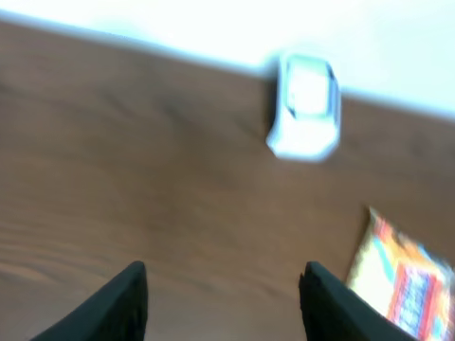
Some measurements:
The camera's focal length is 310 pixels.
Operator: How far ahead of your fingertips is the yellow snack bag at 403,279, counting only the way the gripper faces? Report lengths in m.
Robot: 0.223 metres
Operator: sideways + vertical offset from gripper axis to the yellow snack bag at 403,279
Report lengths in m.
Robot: 0.236 metres right, 0.228 metres down
